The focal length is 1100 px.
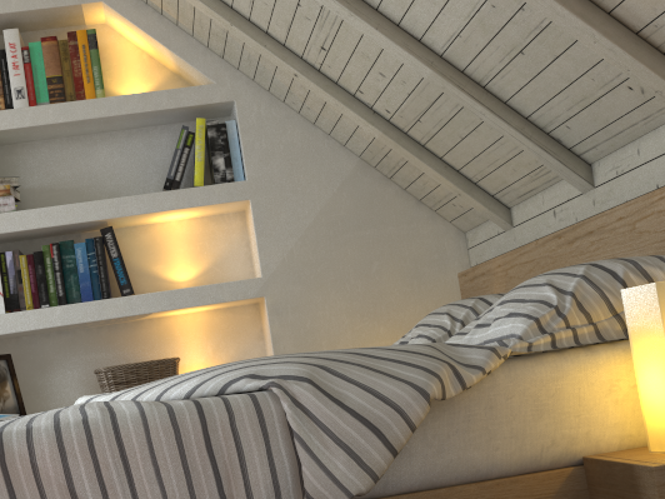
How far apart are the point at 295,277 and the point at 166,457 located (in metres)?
1.98

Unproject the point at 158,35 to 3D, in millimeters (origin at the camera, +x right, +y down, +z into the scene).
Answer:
(-574, -700, 3617)

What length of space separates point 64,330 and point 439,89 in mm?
1647

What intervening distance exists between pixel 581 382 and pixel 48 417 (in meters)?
0.87

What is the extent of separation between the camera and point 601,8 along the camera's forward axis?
2.02 m

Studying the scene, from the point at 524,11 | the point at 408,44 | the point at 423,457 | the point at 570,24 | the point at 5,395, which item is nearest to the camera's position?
the point at 423,457

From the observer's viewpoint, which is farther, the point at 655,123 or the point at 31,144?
the point at 31,144

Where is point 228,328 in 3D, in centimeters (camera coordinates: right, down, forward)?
(-36, 27, 373)

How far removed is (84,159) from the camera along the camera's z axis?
373 centimetres

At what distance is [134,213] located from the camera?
3.53 m

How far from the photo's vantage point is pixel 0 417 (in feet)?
6.62

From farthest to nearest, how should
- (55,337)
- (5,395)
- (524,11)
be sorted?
(55,337) → (5,395) → (524,11)

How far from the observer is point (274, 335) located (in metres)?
3.54

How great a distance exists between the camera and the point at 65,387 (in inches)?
142

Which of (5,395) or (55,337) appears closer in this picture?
(5,395)

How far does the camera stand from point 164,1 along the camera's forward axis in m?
3.49

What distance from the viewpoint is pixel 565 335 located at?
1839 millimetres

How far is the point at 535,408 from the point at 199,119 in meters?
2.12

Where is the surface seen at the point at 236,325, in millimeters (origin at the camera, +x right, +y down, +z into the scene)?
(-327, 261, 3731)

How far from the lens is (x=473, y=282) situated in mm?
3301

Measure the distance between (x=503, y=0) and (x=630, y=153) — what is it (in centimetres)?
46

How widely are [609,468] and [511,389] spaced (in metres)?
0.19
